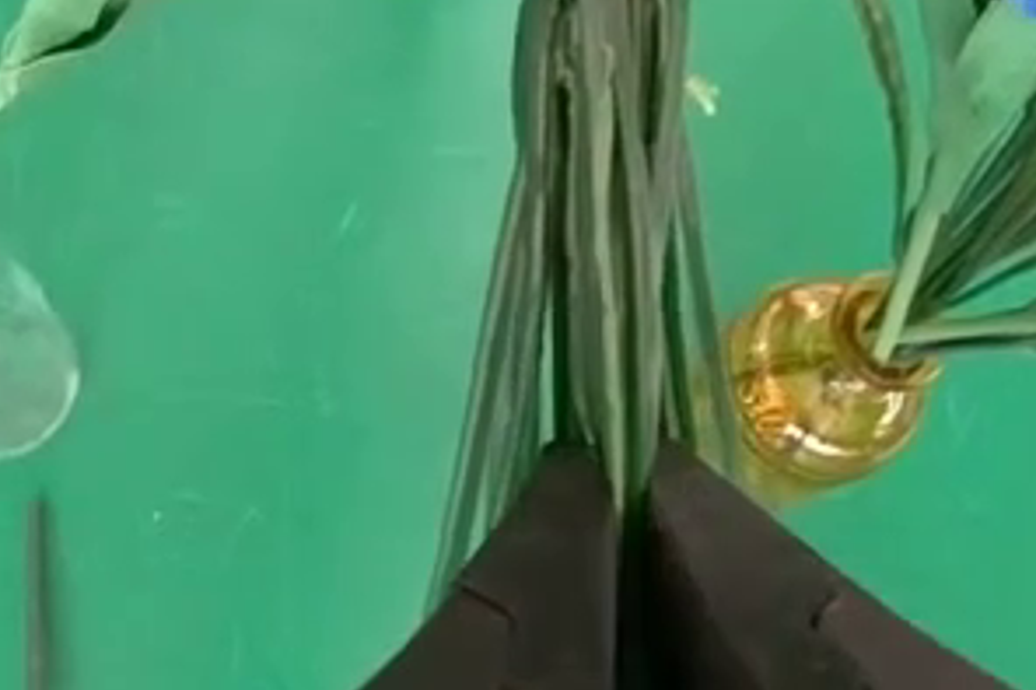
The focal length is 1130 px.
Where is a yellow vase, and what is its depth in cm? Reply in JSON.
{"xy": [827, 401], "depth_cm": 32.7}
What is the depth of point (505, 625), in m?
0.07
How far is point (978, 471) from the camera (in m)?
0.44
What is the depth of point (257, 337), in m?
0.40
